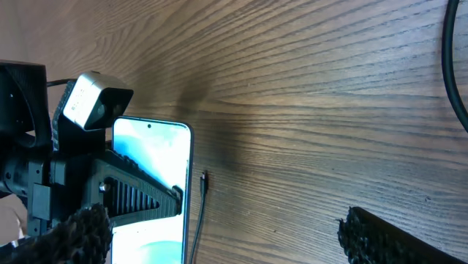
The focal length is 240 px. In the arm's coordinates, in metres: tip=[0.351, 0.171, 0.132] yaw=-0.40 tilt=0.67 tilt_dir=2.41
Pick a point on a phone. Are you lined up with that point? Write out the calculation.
Phone: at (155, 141)
Spot straight below the gripper: (331, 142)
Gap right in the picture ≈ -0.110 m
Gap up in the picture ≈ 0.003 m
Picture right, in the arm's axes = (cos(yaw), sin(yaw)) = (cos(-0.40), sin(-0.40)) = (0.921, -0.389)
Picture up, in the arm's axes = (-sin(yaw), cos(yaw)) = (0.389, 0.921)
Move = gap right × picture right + gap up × picture up = -0.110 × (0.921, -0.389) + 0.003 × (0.389, 0.921) = (-0.100, 0.046) m
New position = tip + move = (0.351, 0.171) + (-0.100, 0.046) = (0.251, 0.217) m
Distance to move = √((-0.100)² + 0.046²) = 0.110 m
Lined up (within 0.02 m)? 0.110 ≥ 0.02, so no
